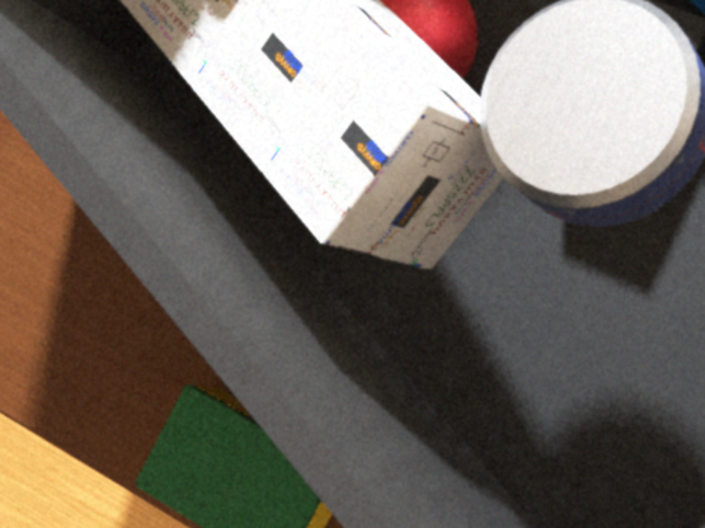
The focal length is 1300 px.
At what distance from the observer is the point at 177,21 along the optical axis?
1.878 ft

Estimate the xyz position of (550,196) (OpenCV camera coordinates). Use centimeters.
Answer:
(7.3, -2.5, 47.9)

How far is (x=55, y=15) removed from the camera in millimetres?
629

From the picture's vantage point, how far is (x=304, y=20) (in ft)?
1.73

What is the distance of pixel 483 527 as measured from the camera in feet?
1.71

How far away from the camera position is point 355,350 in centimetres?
58.8

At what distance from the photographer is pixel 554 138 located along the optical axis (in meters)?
0.48

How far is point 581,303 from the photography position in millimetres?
622

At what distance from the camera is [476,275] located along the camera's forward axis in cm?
63.8

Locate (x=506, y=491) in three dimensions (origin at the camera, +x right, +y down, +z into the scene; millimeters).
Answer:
(73, 108, 620)

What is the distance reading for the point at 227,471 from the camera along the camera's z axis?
62.7 cm

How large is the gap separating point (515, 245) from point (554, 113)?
157 mm

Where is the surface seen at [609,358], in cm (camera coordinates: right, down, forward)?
(12.2, 4.5, 61.5)
